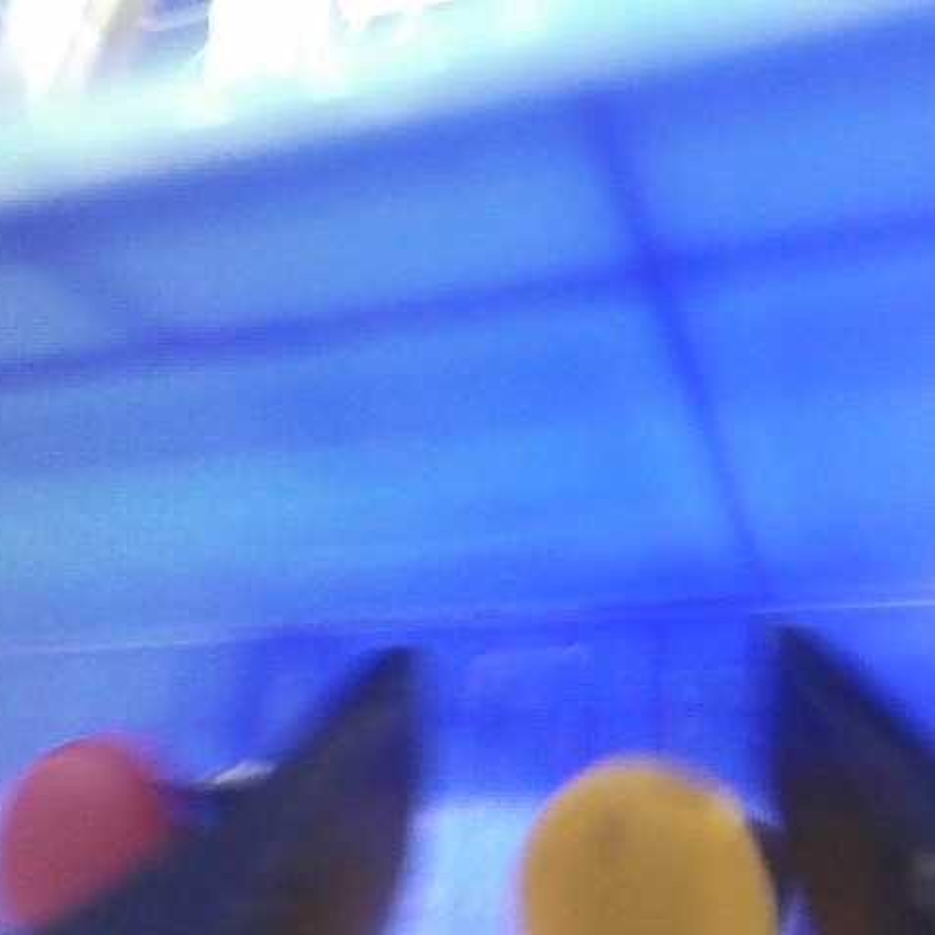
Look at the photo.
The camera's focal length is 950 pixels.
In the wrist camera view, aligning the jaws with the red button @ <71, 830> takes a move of 8 cm left and 4 cm down.
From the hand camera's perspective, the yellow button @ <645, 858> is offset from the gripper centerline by 3 cm down.
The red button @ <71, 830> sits 15 cm from the camera.
